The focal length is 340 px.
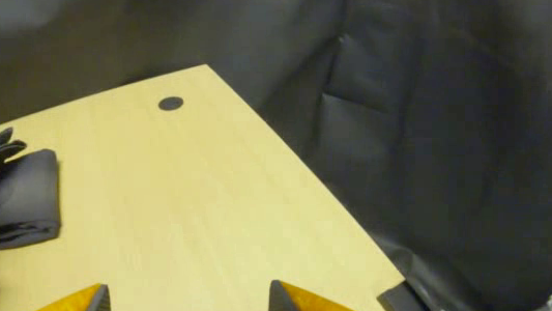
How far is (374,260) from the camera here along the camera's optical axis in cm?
38.5

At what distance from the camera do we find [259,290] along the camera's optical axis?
14.03 inches

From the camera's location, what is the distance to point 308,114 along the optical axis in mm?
961

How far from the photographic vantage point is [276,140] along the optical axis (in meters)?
0.566

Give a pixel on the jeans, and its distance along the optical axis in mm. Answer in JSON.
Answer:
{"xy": [18, 197], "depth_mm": 388}

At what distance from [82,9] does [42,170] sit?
1.251 feet

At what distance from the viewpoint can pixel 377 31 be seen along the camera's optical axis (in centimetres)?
73.2

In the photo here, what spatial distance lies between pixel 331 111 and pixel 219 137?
0.468m

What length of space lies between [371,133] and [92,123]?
69.6 cm

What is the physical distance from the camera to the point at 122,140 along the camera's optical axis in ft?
1.840

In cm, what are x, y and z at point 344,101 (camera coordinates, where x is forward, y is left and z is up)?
(90.1, -19.4, 16.6)

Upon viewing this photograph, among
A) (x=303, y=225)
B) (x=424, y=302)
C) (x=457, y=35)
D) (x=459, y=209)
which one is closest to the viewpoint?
(x=424, y=302)

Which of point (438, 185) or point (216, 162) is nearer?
point (216, 162)

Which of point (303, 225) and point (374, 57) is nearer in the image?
point (303, 225)

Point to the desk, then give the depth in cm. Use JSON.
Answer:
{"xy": [163, 229], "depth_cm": 41.9}

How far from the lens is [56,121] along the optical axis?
1.987 ft

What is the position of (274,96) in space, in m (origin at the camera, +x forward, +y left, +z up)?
(0.874, -0.001, 0.175)

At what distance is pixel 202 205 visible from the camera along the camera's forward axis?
17.86 inches

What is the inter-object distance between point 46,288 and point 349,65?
848mm
